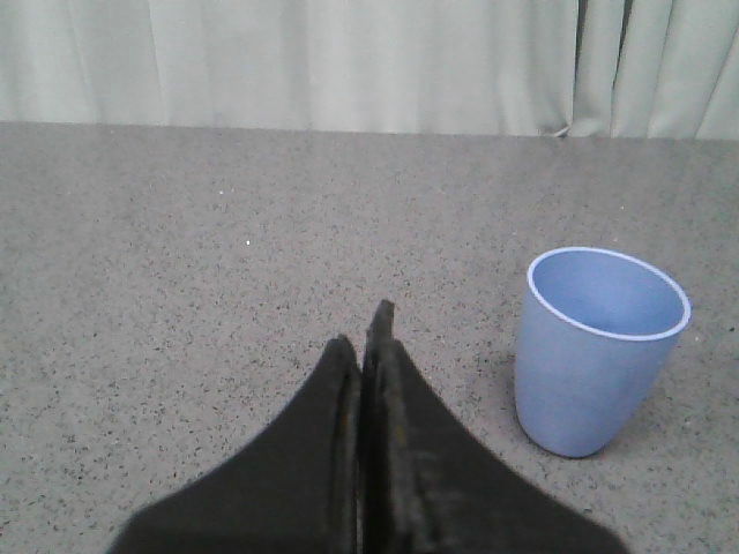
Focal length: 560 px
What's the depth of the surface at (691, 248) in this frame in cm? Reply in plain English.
Depth: 53.3 cm.
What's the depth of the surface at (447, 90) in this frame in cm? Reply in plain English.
Depth: 72.6 cm.
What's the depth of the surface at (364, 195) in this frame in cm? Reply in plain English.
Depth: 59.4 cm.
